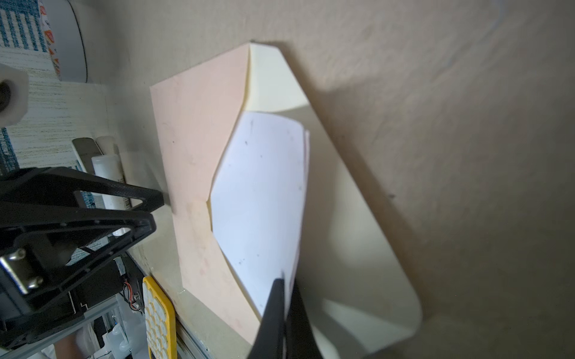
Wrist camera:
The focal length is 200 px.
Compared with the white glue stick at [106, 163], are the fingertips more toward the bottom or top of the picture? Bottom
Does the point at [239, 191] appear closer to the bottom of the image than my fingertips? No
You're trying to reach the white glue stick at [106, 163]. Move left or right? Left
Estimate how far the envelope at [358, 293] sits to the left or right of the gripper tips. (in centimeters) Right 2.8 centimeters
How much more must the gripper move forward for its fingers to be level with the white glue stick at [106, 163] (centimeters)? 16.6 centimeters
